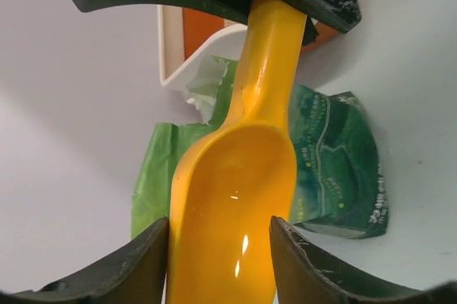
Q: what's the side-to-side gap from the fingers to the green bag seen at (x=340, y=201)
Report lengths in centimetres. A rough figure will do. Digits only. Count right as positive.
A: 13
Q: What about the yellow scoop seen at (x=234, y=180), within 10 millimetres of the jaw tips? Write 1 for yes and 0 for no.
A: 0
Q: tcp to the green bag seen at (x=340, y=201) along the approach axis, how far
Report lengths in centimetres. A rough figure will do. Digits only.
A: 11
